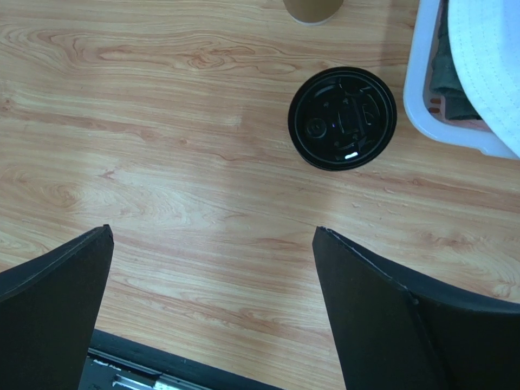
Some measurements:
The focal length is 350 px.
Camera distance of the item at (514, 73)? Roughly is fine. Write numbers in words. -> Twenty-five centimetres.
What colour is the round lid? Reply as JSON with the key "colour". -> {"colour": "black"}
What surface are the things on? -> A light wood-grain surface
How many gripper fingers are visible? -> Two
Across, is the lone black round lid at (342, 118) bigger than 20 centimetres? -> No.
